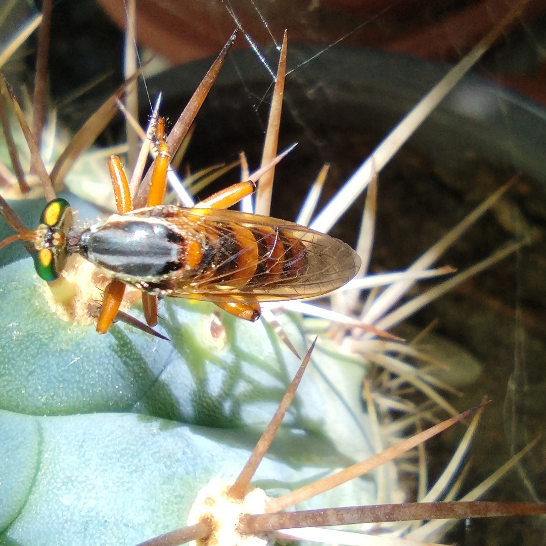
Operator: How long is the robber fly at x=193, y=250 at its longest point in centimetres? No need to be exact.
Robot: 2 cm.
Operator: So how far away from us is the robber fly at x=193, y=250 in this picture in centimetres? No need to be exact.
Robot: 5 cm.
